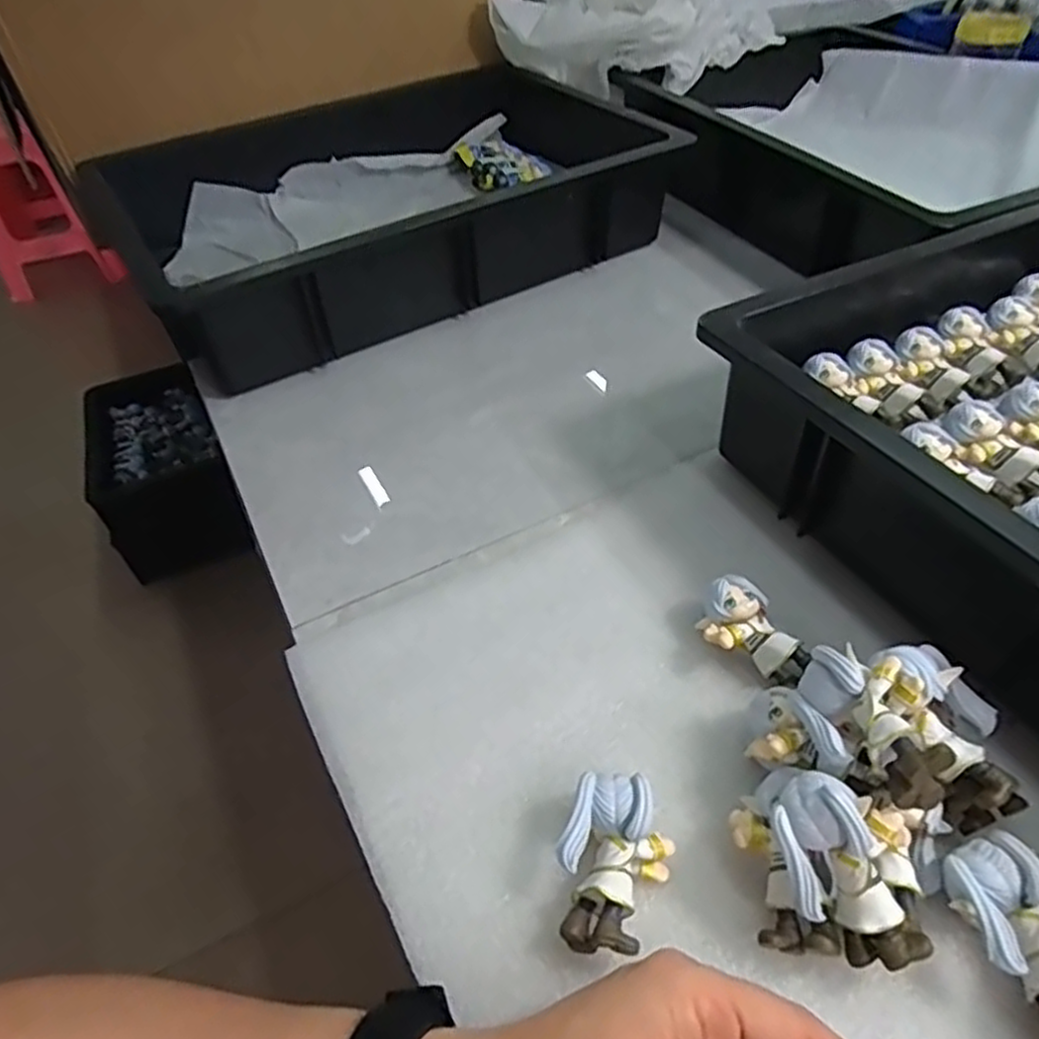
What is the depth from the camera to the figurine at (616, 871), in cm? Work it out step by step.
Edge pixels: (620, 774), (615, 953)
True size across the line of sight ~ 6.8 cm
Apparent size = sqrt((620 - 615)**2 + (953 - 774)**2) = 179 px
Focal length ~ 720 px
Distance from the camera = focal length * true size / apparent size = 720 * 6.8 / 179 = 27.4 cm
